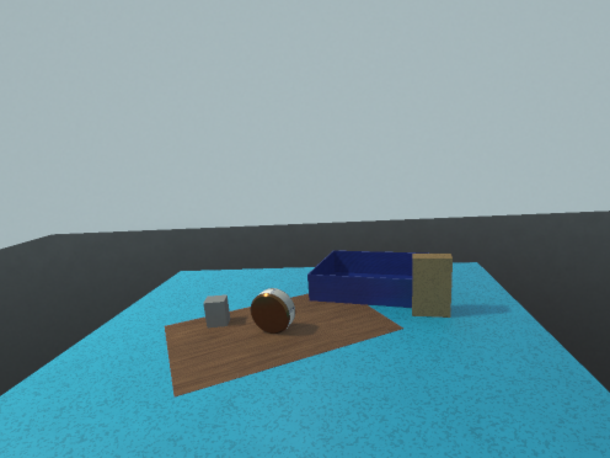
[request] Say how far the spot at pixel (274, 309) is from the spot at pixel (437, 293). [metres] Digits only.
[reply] 0.323
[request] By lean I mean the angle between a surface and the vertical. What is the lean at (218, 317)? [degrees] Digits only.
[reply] 0
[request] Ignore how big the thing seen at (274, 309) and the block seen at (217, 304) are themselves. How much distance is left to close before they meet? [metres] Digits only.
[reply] 0.065
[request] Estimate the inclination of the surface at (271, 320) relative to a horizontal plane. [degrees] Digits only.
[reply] 90
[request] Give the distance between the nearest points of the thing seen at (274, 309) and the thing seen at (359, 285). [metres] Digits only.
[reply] 0.141
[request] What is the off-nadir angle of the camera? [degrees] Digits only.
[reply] 79
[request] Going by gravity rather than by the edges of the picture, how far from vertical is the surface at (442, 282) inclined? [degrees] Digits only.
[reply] 0
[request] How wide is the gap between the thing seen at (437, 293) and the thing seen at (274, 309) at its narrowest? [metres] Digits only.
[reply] 0.238
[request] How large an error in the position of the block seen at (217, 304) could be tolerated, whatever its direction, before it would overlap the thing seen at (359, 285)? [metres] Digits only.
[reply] 0.185
